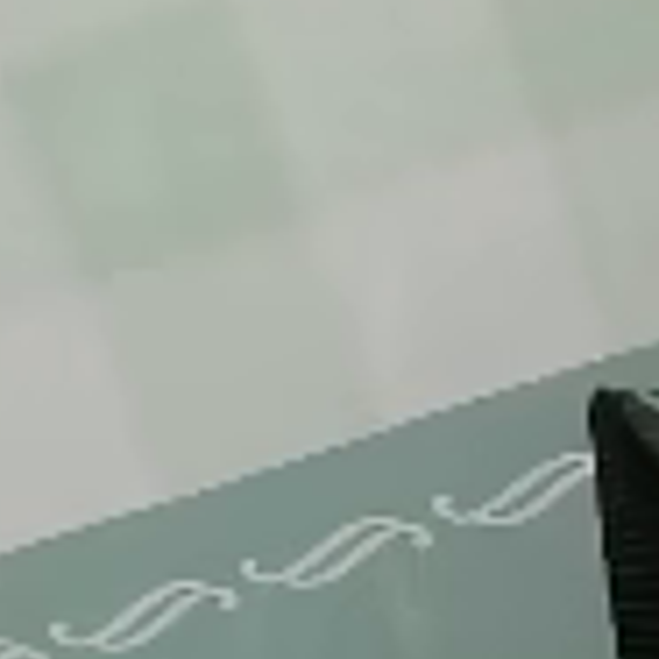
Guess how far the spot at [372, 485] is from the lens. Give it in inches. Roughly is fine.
Roughly 11 inches.
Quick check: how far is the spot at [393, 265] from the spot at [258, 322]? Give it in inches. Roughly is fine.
Roughly 1 inch.
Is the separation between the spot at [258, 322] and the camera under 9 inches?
No.
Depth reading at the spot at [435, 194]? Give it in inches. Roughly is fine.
Roughly 11 inches.
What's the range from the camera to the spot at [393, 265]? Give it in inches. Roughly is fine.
Roughly 11 inches.
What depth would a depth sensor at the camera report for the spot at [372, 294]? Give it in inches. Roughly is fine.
Roughly 11 inches.
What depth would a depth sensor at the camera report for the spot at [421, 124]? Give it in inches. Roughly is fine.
Roughly 11 inches.
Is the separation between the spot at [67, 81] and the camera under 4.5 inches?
No.
